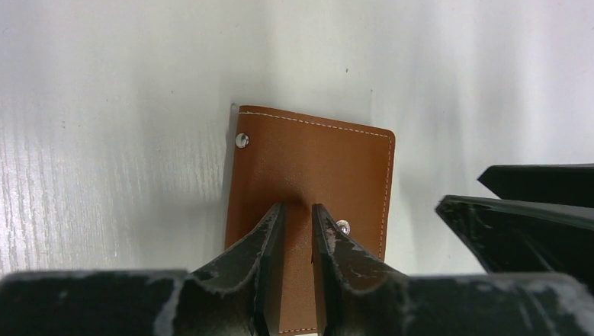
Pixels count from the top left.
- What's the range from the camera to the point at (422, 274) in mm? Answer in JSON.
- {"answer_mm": 223}
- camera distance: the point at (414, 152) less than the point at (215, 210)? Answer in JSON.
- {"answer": false}
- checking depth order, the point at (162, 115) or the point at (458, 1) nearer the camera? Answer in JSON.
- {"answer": "point at (162, 115)"}
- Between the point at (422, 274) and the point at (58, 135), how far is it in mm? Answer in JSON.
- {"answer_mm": 218}
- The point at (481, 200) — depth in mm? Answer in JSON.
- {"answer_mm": 150}
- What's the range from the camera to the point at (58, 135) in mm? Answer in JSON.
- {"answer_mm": 119}
